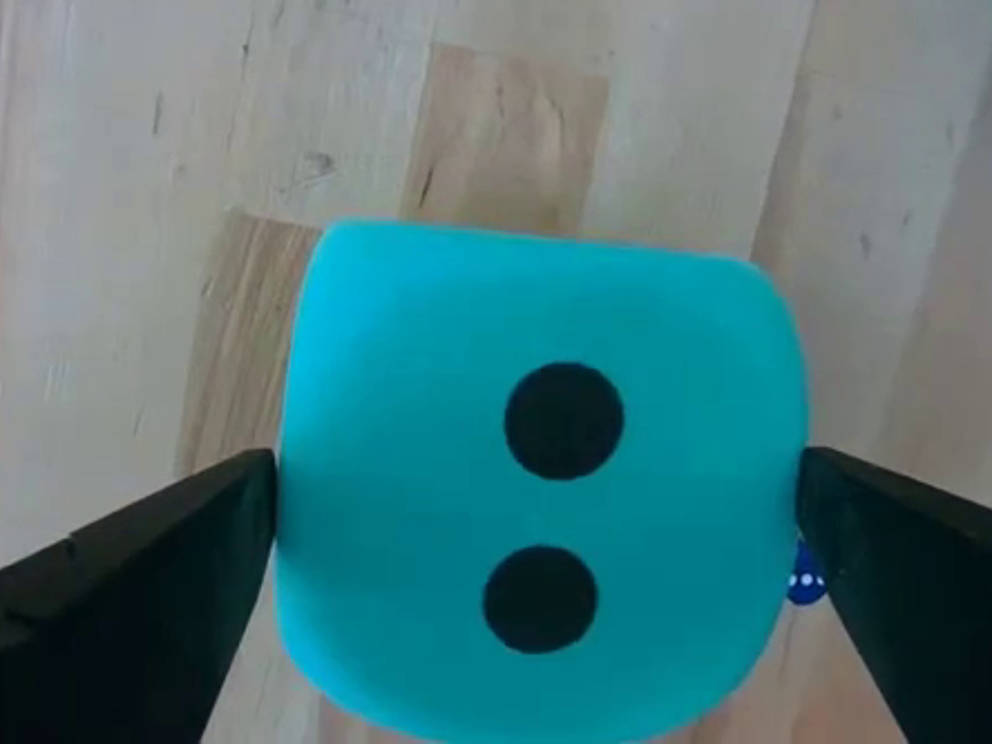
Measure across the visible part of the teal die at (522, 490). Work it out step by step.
Actual size ≈ 7.5 cm
Edge pixels: (282, 468), (791, 516)
Apparent size = √((791 − 282)² + (516 − 468)²) = 511 px
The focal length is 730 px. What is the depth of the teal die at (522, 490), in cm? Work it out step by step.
Depth = focal length × actual size / apparent size = 730 × 7.5 / 511 = 10.7 cm
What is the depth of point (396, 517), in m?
0.10
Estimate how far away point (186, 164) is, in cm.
16.8
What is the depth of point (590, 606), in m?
0.11
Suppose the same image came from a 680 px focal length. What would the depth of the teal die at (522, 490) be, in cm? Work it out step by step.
Depth = focal length × actual size / apparent size = 680 × 7.5 / 511 = 10.0 cm
